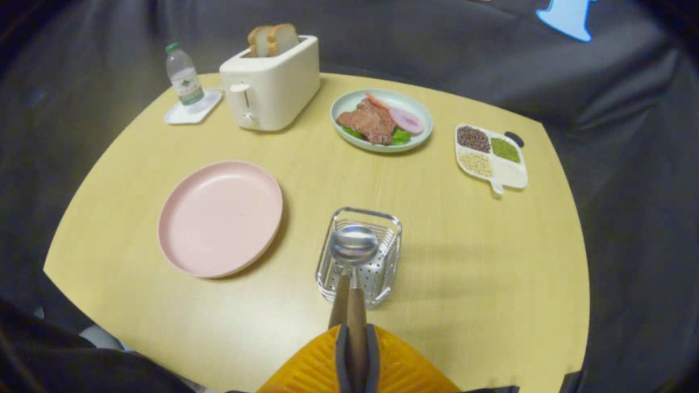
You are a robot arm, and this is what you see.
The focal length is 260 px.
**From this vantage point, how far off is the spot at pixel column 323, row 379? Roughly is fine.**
It's roughly 8 cm from the lens.

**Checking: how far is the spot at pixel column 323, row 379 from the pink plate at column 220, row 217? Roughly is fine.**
About 37 cm apart.

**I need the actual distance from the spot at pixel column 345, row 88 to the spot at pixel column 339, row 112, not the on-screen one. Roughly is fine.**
approx 15 cm

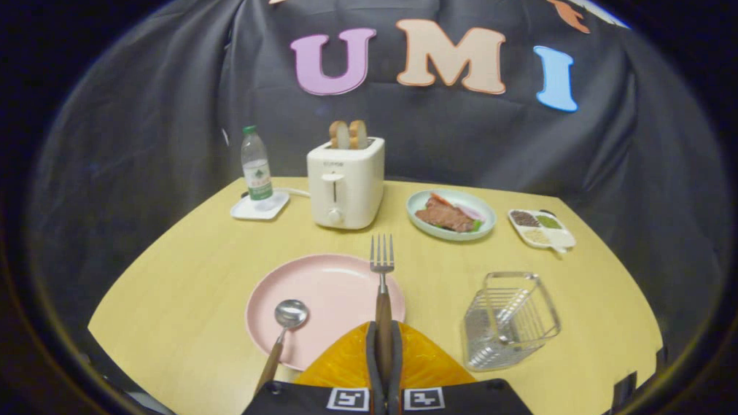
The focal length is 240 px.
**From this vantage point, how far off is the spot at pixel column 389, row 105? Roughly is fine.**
It's roughly 71 cm from the lens.

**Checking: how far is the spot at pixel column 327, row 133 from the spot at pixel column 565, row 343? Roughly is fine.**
About 89 cm apart.

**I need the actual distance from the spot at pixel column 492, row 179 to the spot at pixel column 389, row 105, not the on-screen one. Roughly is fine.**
approx 45 cm

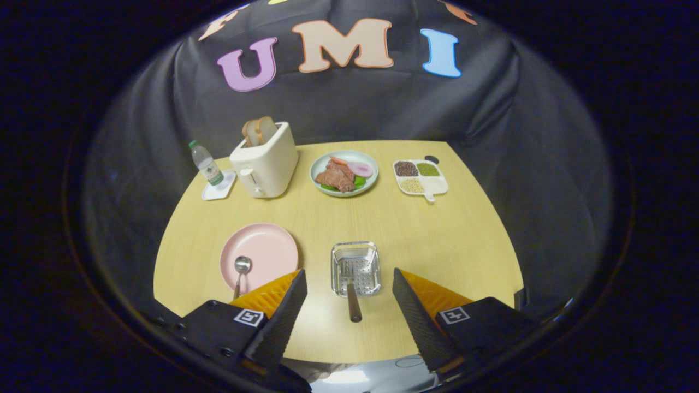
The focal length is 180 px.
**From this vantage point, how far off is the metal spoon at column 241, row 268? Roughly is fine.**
It's roughly 33 cm from the lens.

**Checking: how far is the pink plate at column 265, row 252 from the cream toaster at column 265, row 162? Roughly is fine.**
About 25 cm apart.

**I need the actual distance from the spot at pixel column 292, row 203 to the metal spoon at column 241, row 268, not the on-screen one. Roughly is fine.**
approx 25 cm

